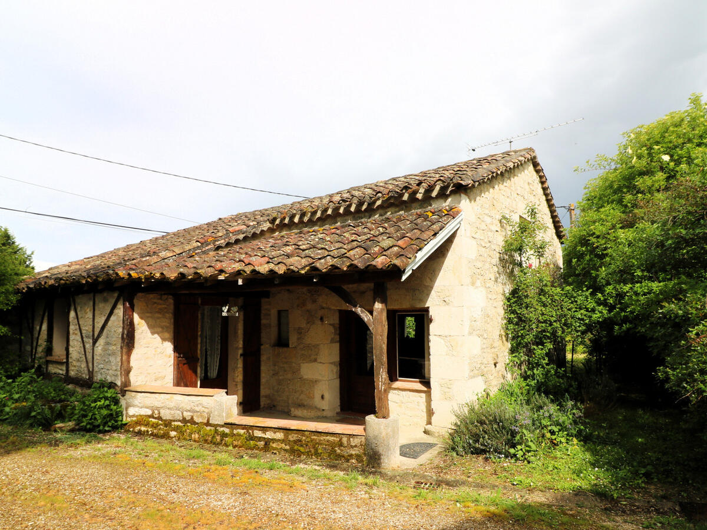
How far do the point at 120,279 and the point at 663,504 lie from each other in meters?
8.54

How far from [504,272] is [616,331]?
2479mm

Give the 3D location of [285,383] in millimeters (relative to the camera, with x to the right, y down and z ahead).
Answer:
(-1449, 2516, 8711)

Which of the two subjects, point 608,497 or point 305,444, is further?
point 305,444

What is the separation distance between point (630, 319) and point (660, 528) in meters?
5.52

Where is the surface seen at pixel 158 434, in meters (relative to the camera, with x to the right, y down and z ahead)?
(-3.35, 2.92, 7.04)

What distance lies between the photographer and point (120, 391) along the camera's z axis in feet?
24.7

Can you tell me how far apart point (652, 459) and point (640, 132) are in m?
8.89

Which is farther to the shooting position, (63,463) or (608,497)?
(63,463)

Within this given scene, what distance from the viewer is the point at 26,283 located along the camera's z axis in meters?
10.1

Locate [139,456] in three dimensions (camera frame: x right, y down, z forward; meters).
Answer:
(-3.12, 2.80, 5.98)

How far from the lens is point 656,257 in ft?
19.5

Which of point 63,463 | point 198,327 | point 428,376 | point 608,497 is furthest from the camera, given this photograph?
point 198,327

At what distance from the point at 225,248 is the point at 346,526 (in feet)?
21.3

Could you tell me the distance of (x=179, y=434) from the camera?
22.5ft

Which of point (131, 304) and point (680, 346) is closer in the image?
point (680, 346)

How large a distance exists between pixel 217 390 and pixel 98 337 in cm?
326

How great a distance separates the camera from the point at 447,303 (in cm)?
675

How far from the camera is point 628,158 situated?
10742mm

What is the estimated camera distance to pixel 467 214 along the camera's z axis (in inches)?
281

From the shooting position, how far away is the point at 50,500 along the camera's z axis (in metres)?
4.51

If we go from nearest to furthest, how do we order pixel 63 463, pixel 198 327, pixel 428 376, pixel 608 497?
pixel 608 497 → pixel 63 463 → pixel 428 376 → pixel 198 327

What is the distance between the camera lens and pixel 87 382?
8438mm
